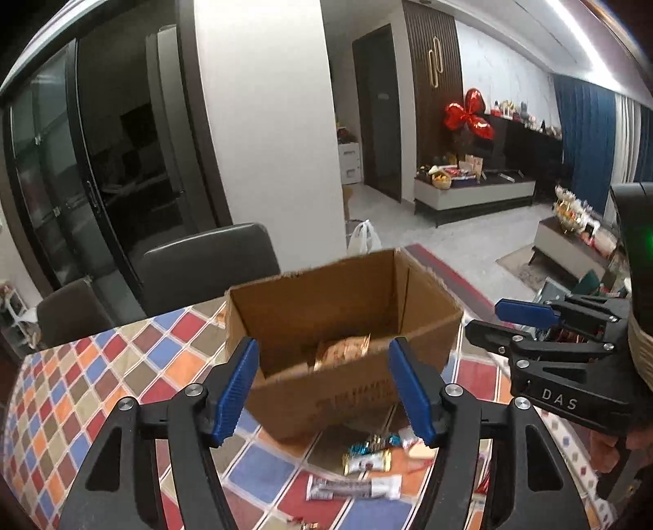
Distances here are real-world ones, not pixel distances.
The distance of the spot at column 461, row 85 from the spot at column 261, row 144 is about 223 cm.
The distance of the spot at column 491, row 202 from the spot at column 476, row 126 is about 88 cm.
The distance of the spot at column 487, row 269 from the spot at column 435, row 184 is about 85 cm.
The camera is separated from the spot at column 435, row 184 by 192 cm.
Comparing the spot at column 461, row 85 and the spot at column 491, row 202, the smaller distance from the camera belongs to the spot at column 461, row 85.
The scene depth at the spot at column 435, row 78 is 158 cm.
The spot at column 261, row 144 sits 102 cm from the camera.
